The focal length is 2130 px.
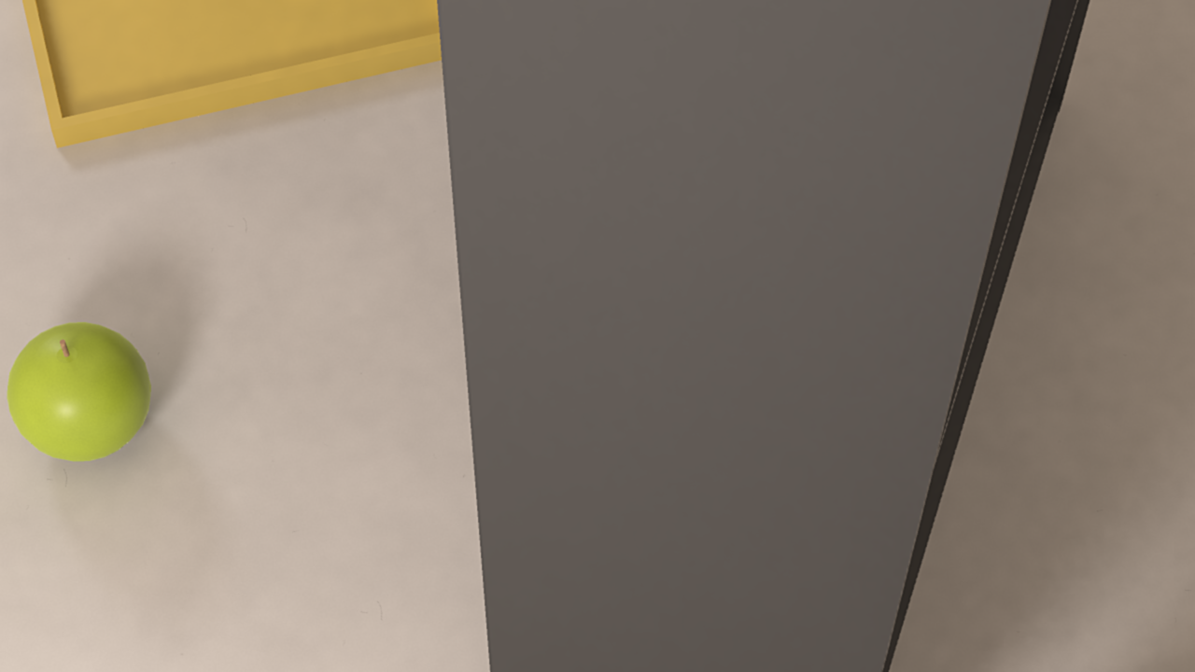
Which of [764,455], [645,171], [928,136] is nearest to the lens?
[928,136]

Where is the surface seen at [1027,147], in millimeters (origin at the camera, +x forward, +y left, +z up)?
(762, -154, 67)

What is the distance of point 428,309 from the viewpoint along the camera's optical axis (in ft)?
3.46

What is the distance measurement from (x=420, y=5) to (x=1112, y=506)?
1.516 ft

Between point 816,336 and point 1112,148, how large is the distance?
21.42 inches

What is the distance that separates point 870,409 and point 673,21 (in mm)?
158

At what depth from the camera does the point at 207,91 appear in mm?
1117

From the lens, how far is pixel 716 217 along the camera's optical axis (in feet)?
1.95

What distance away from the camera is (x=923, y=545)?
96.6cm

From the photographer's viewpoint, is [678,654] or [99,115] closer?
[678,654]

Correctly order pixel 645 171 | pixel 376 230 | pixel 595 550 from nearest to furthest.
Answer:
pixel 645 171, pixel 595 550, pixel 376 230

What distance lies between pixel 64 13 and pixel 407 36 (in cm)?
18.9

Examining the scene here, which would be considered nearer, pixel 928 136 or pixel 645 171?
pixel 928 136

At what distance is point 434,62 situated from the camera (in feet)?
3.77

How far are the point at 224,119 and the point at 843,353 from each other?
1.906 ft

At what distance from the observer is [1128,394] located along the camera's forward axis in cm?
102.6

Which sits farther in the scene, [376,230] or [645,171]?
[376,230]

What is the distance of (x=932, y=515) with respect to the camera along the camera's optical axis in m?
0.97

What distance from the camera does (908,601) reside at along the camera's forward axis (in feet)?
3.11

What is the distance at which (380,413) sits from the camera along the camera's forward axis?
3.340 feet

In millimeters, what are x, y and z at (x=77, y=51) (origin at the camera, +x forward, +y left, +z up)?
(1149, 280, 153)

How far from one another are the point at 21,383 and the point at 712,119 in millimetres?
502

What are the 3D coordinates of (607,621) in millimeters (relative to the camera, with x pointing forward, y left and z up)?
(810, -4, -108)
